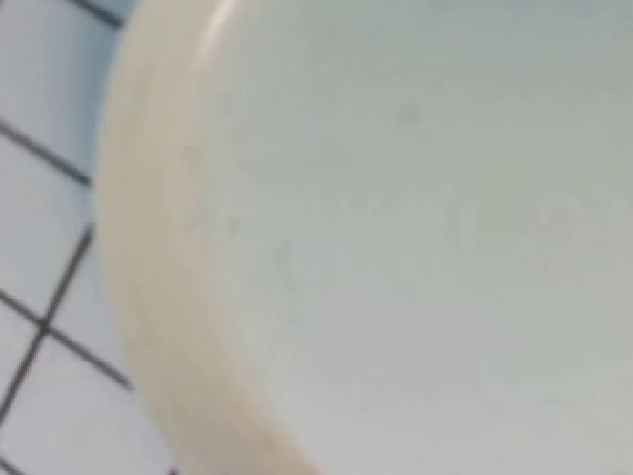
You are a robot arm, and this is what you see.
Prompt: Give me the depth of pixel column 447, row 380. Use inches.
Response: Depth: 11 in.

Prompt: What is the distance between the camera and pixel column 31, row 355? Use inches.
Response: About 12 in from the camera.

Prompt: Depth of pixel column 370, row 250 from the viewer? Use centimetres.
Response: I'd say 27 cm.

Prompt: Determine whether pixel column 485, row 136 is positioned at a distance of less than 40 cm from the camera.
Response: yep

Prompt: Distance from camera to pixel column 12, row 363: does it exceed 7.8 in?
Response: yep

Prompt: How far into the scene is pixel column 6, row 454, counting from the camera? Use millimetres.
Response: Estimated at 318 mm.

